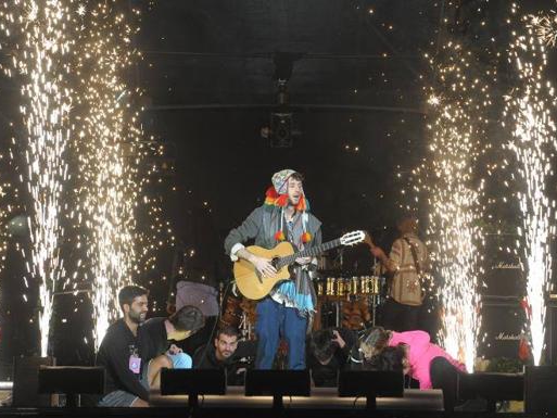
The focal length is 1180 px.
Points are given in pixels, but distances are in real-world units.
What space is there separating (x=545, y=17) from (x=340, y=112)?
9.58 m

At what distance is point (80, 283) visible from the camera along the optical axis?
1879cm

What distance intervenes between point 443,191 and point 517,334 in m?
6.22

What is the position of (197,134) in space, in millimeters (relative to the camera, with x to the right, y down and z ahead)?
(-1759, -1618, 25471)

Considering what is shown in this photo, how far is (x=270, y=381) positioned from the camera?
9.66 m

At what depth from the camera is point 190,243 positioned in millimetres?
23971

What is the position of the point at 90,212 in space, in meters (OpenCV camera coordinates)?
(-3.25, 0.06, 20.40)

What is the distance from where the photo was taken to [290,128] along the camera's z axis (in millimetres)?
18656

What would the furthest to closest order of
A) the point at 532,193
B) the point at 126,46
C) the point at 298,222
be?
the point at 126,46 > the point at 532,193 > the point at 298,222

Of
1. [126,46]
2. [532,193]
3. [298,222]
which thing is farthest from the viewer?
[126,46]

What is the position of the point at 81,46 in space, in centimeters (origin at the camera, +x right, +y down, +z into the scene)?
(-291, -241, 1749)

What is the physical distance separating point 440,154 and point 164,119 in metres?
6.37

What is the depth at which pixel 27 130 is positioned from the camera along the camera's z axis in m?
18.1

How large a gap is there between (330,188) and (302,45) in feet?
17.0

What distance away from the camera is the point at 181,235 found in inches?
956

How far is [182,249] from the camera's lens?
23112mm

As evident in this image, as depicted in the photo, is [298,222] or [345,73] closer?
[298,222]

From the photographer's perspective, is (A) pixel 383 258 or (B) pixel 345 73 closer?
(A) pixel 383 258

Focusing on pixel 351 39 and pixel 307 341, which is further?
pixel 351 39

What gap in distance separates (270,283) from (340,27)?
334 inches

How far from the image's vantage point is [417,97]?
75.8ft

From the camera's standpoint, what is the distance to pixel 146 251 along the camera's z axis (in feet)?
76.4

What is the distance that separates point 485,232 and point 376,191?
7.34 m
